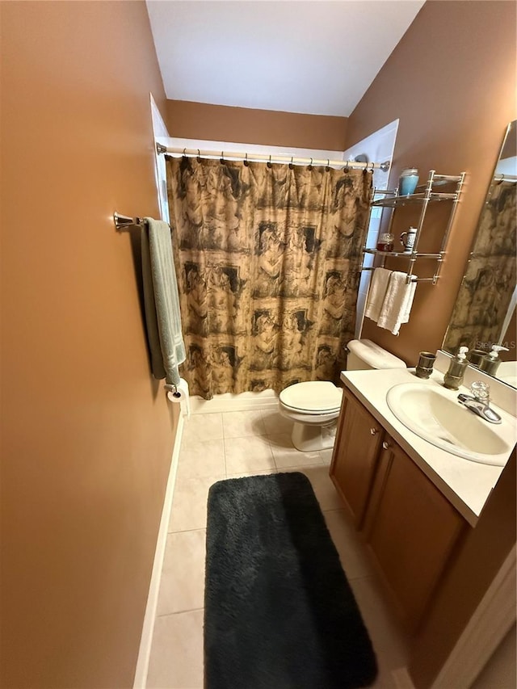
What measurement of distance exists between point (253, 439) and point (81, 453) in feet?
5.31

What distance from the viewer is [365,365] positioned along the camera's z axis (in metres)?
1.86

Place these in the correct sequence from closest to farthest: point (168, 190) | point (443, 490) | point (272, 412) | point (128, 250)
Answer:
point (443, 490), point (128, 250), point (168, 190), point (272, 412)

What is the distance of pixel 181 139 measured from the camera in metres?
2.10

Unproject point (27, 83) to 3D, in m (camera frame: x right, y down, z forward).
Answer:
(-0.40, -0.45, 0.45)

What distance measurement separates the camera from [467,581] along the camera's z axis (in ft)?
2.34

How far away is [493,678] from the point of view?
645 millimetres

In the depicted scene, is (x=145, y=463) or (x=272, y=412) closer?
(x=145, y=463)

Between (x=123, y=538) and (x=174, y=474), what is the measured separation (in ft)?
2.94

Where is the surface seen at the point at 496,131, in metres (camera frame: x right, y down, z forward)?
(1.05, -0.94, 1.17)

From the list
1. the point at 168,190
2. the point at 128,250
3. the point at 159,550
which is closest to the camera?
the point at 128,250

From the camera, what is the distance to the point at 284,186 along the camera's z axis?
72.7 inches

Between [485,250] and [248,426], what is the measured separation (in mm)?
1896

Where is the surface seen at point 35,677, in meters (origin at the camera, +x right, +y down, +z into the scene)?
(-0.37, 0.55, 0.44)

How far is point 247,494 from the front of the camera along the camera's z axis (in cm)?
163

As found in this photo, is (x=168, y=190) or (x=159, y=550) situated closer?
(x=159, y=550)

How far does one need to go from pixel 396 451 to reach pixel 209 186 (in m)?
1.86

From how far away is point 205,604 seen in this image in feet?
3.81

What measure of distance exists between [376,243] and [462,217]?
2.28 feet

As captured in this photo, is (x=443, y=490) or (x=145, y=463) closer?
(x=443, y=490)

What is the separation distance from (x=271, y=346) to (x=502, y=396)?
58.7 inches

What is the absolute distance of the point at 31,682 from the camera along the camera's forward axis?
430 millimetres

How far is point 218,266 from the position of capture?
1.96 metres
